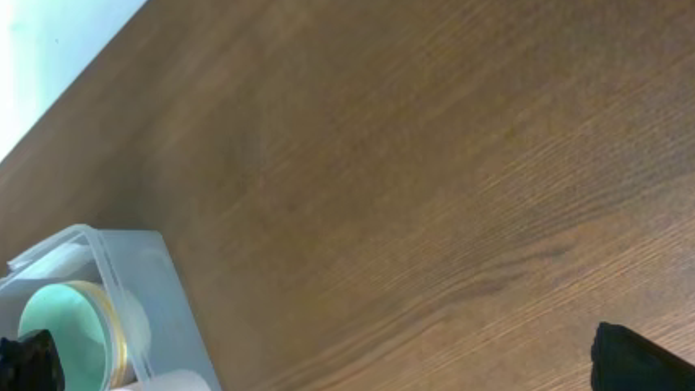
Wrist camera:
Q: distance between the green bowl at column 67, row 330 and the container at column 176, row 322?
Answer: 4.2 inches
Q: distance between the spot at pixel column 46, row 320 and the spot at pixel column 403, row 65?
Answer: 15.9 inches
Q: distance between the spot at pixel column 133, row 348 and the spot at pixel column 530, row 210?
Answer: 12.5 inches
